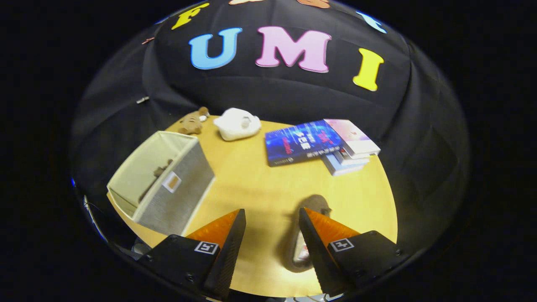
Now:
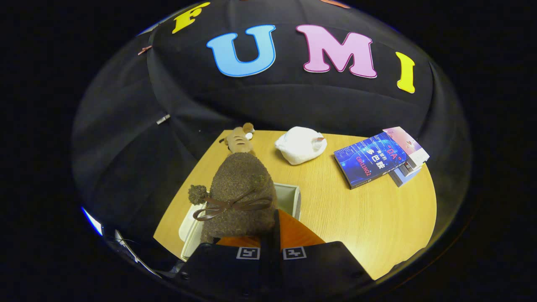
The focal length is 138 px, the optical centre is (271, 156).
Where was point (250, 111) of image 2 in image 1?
[211, 99]
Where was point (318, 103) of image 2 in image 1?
[266, 94]
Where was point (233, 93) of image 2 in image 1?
[200, 82]
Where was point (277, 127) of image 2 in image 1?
hidden
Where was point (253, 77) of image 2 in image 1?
[215, 70]
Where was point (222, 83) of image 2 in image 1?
[192, 74]
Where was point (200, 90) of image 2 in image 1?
[177, 78]
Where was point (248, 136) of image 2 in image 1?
[201, 118]
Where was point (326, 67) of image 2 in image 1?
[276, 62]
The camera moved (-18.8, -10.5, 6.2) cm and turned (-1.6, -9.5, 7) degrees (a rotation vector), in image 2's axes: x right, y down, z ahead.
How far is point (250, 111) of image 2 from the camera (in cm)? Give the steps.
Match in image 1: (211, 99)
Lens distortion: too large to triangulate
Estimated depth ≈ 71.3 cm
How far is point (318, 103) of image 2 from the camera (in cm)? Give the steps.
Match in image 1: (266, 94)
Lens distortion: too large to triangulate
Estimated depth ≈ 58.9 cm
